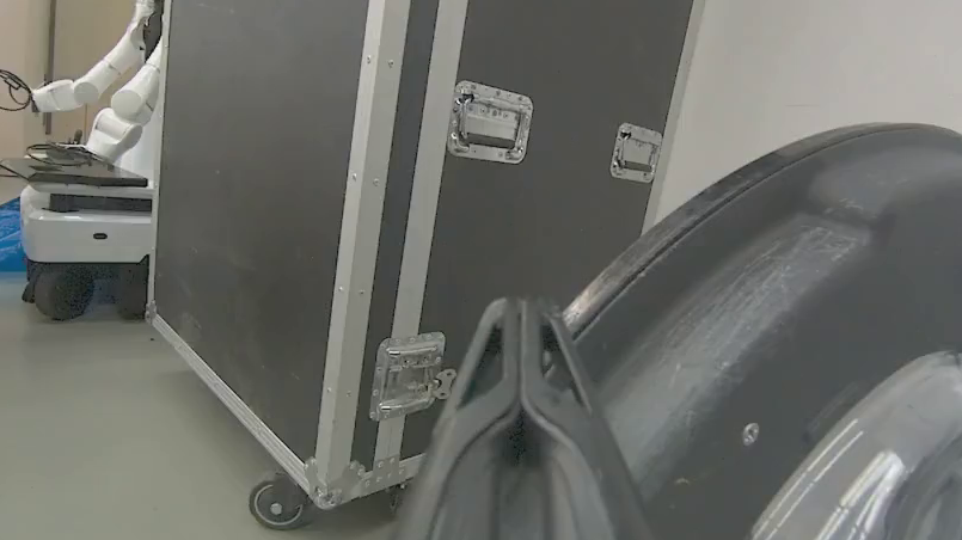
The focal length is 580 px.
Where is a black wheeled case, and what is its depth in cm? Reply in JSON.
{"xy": [429, 14], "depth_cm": 71.4}
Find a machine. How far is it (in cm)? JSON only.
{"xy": [89, 220], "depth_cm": 170.1}
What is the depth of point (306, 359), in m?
0.842
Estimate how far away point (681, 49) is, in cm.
106.5
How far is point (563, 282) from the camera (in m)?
1.047
